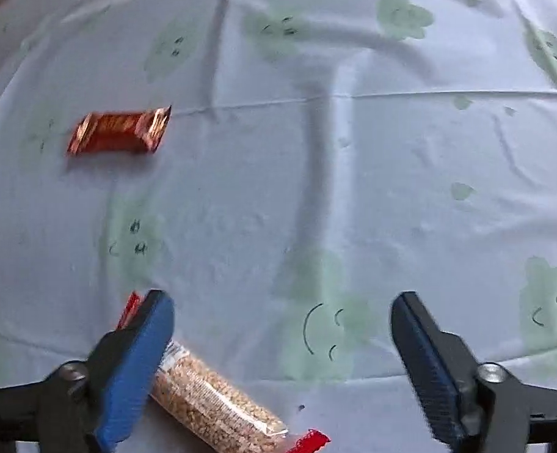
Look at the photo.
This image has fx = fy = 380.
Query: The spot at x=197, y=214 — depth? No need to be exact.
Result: Estimated at 8 inches.
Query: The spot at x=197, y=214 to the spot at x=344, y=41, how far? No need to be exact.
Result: It comes to 6 inches.
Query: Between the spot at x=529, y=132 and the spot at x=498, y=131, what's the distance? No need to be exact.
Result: 1 inch or so.
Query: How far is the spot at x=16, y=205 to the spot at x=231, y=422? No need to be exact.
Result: Just about 9 inches.
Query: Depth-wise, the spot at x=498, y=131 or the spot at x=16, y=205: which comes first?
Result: Pretty sure it's the spot at x=498, y=131.
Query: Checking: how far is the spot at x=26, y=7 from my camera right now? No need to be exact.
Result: That's 17 inches.
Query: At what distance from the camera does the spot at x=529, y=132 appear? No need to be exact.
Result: Roughly 8 inches.
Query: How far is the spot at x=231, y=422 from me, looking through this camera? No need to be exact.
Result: 6 inches or so.
